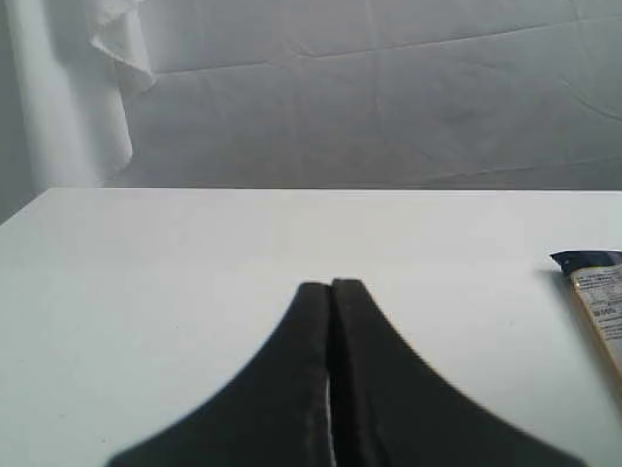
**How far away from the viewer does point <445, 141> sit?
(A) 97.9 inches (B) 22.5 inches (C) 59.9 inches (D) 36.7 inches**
D

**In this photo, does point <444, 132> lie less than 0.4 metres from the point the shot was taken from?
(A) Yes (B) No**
B

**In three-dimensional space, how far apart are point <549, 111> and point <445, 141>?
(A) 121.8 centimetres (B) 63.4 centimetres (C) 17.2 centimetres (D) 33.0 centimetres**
C

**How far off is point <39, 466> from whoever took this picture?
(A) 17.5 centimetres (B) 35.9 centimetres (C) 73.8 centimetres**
B

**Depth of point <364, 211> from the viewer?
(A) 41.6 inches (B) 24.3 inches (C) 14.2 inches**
B

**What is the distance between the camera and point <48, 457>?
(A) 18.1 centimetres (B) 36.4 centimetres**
B

